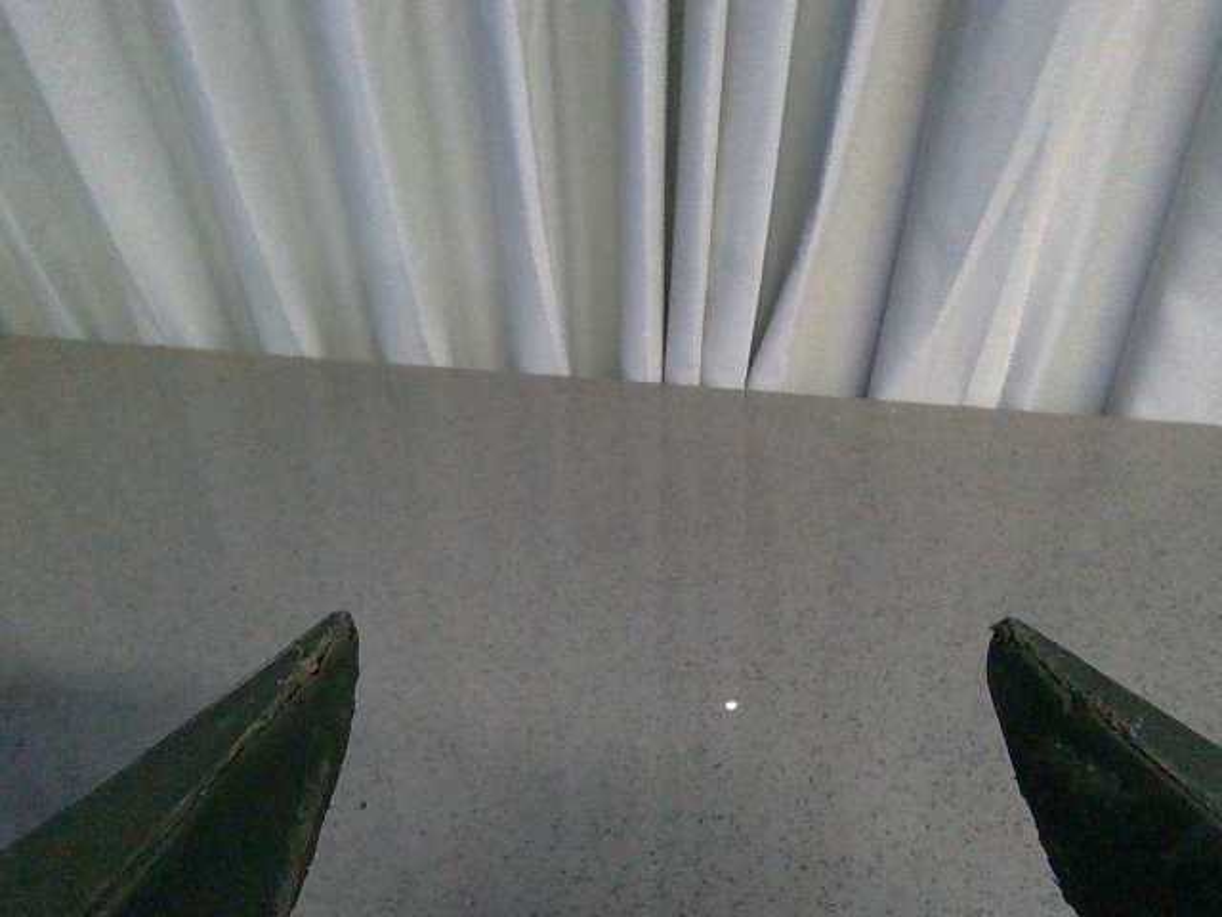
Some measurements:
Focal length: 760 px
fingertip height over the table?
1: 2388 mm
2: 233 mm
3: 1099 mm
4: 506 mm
2
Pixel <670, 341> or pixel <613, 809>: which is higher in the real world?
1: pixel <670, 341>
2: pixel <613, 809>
1
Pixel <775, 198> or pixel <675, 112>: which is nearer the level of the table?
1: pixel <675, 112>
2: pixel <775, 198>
2
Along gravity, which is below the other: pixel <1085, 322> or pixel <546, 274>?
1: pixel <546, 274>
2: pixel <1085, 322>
2
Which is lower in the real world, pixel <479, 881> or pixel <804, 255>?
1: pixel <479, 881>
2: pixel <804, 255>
1
